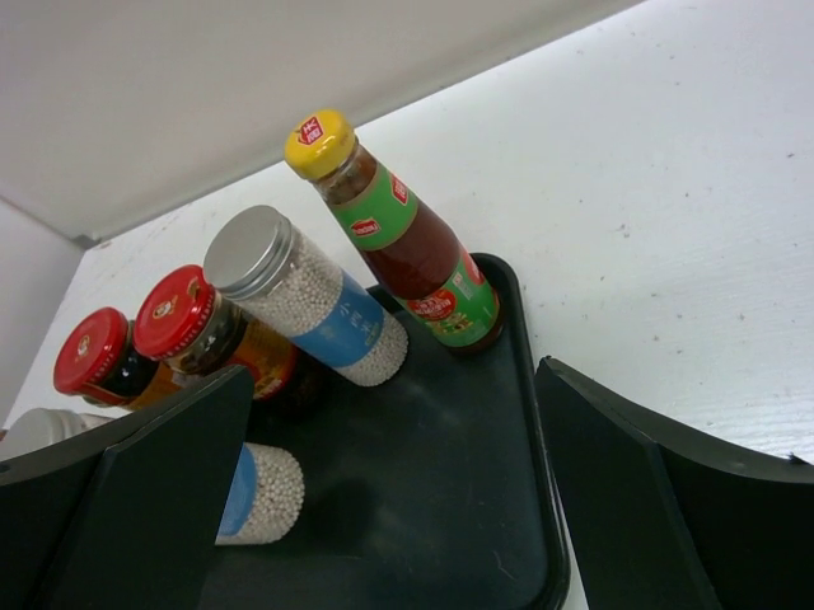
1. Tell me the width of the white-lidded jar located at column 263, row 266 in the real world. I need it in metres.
0.055 metres.
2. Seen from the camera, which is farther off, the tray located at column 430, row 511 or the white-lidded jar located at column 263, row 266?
The tray.
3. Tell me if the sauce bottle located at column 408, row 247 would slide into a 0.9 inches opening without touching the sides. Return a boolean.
False
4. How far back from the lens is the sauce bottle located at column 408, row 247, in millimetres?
261 millimetres.
